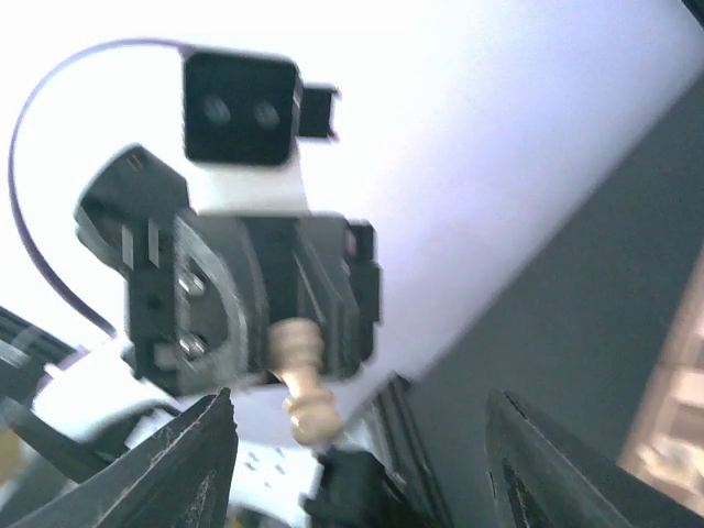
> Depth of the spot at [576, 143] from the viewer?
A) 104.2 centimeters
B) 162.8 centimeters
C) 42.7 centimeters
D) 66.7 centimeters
D) 66.7 centimeters
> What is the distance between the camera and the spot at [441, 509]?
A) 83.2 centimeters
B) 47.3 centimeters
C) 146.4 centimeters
B) 47.3 centimeters
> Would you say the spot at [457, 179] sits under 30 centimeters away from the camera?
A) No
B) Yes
A) No
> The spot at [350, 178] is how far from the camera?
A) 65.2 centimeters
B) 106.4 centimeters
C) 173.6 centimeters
A) 65.2 centimeters
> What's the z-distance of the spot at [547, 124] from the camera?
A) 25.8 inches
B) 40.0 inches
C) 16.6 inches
A) 25.8 inches
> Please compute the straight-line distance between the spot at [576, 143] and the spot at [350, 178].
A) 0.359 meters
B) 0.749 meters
A) 0.359 meters
